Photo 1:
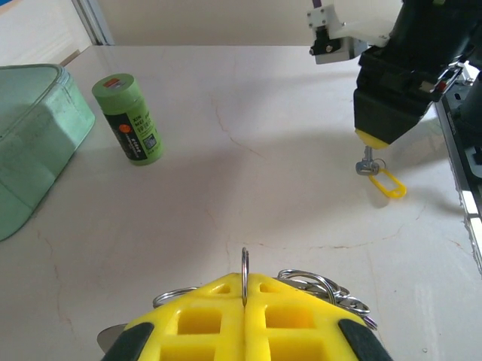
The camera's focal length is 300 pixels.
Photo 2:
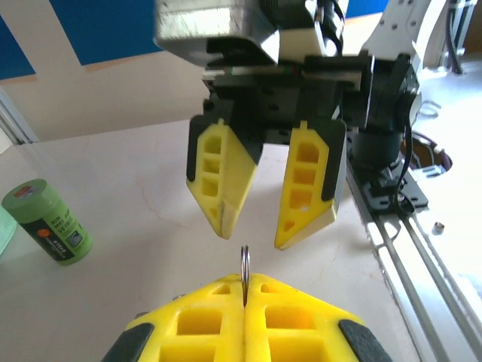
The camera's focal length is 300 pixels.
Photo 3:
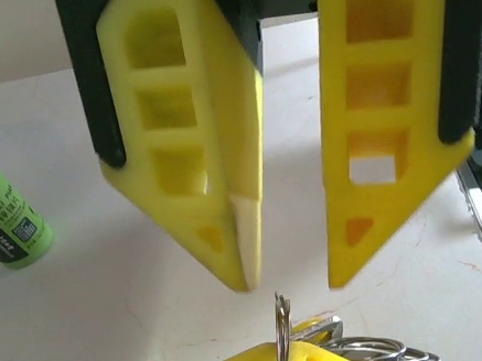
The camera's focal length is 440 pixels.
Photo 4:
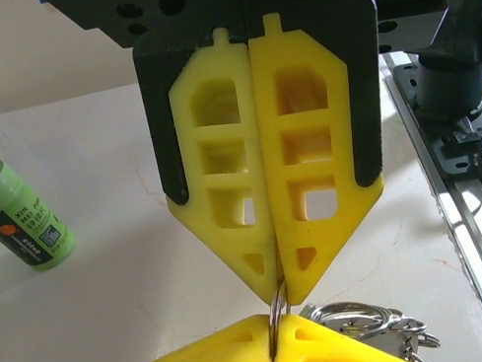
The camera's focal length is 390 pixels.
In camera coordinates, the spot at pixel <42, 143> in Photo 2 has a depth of 67 cm.
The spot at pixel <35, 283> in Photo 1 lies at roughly 29 cm from the camera.
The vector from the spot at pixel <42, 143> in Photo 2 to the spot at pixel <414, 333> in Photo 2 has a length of 77 cm.
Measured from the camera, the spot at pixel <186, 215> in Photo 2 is 42 cm away.
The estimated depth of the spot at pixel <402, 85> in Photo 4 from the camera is 44 cm.
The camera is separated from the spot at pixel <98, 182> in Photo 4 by 48 cm.
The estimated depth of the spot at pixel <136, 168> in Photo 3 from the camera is 8 cm.
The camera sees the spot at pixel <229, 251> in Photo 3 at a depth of 8 cm.
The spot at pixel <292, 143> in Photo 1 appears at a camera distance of 39 cm.
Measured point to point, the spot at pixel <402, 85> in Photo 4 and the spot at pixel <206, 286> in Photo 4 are 31 cm apart.
